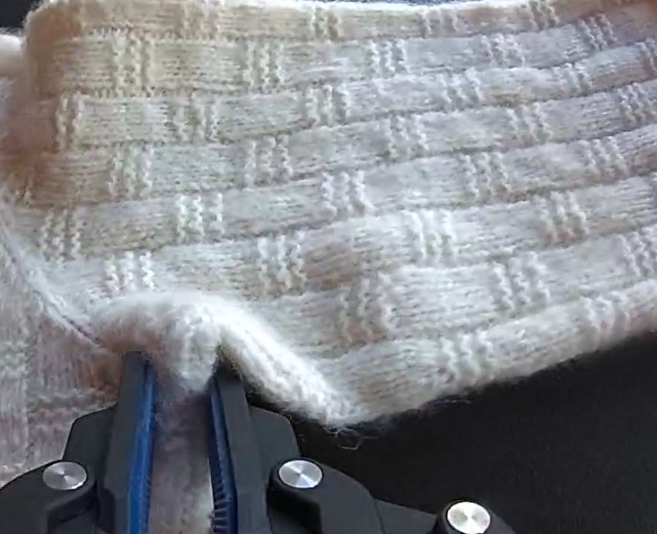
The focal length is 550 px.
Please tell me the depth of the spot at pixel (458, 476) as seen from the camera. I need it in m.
around 0.135 meters
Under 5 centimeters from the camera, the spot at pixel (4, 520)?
no
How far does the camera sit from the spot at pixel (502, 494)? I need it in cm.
around 13.2 centimeters
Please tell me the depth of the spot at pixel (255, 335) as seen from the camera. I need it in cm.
around 13.2 centimeters
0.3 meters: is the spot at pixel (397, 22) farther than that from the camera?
no
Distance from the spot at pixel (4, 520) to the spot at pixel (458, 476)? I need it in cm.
around 10.8 centimeters
